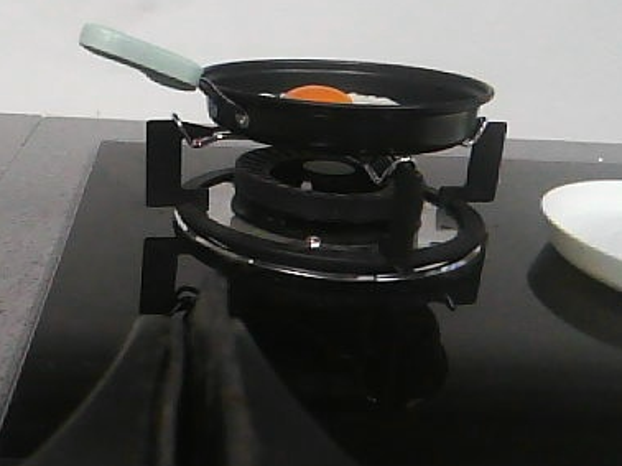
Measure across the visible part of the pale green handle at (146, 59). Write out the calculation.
True size ≈ 6.1 cm
Edges: (81, 34), (197, 80)
Size in the image = √((197 - 81)² + (80 - 34)²) = 125 px
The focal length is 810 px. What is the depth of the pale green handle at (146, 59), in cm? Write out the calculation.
Distance = focal length · true size / size in the image = 810 · 6.1 / 125 = 39.5 cm
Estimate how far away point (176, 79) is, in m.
0.39
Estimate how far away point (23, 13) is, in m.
0.69
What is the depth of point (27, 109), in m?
0.72
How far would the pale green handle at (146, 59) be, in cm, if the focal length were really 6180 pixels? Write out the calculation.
Distance = focal length · true size / size in the image = 6180 · 6.1 / 125 = 301.6 cm
